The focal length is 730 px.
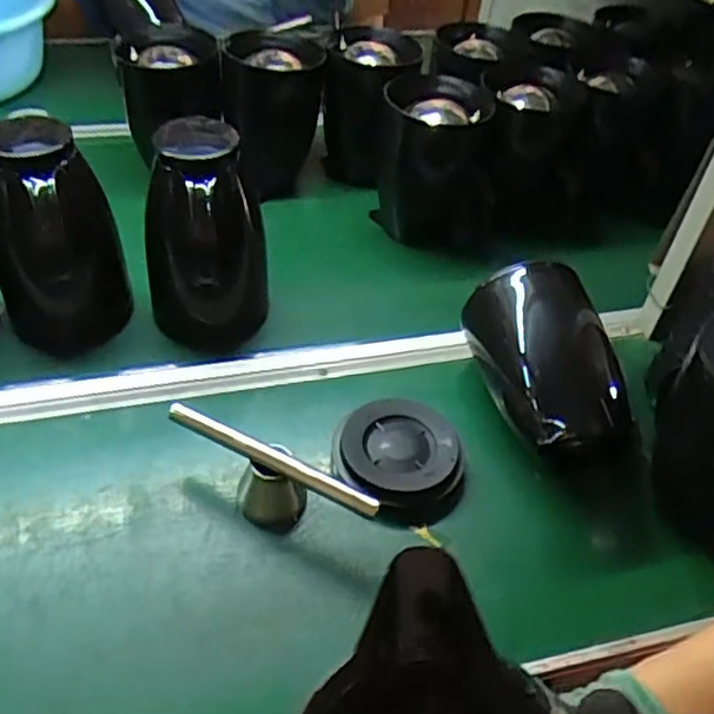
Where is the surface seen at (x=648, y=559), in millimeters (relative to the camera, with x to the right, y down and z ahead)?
(256, 178, 638)

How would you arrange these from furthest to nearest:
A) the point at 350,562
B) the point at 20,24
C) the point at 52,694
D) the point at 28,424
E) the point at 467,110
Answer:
the point at 20,24 > the point at 467,110 > the point at 28,424 > the point at 350,562 > the point at 52,694

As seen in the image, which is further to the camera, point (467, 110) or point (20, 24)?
point (20, 24)

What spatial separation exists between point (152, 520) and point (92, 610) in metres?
0.091

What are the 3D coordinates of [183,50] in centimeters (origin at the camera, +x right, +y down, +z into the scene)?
(-22.1, -39.0, 92.2)

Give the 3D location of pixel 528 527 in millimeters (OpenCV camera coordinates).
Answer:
(154, 153, 651)

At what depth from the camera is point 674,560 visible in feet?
2.088

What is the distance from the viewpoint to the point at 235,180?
0.729 m

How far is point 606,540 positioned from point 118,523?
42.7 centimetres

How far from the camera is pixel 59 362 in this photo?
0.785 metres

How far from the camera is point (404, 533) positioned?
2.110ft

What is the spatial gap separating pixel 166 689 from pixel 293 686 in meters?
0.093

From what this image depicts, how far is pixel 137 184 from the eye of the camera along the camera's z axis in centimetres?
109.9

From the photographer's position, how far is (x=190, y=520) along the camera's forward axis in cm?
63.3

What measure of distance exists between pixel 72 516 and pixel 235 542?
5.66 inches

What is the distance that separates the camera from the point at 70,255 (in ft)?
2.218

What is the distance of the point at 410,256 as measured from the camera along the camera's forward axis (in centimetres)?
96.5

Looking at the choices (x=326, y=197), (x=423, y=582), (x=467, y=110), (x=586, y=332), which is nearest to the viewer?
(x=423, y=582)

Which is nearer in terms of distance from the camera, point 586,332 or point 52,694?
point 52,694

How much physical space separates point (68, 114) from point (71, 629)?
884 millimetres

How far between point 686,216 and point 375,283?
0.364 m

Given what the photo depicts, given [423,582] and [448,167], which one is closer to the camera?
[423,582]

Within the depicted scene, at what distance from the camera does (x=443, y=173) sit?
0.881 m
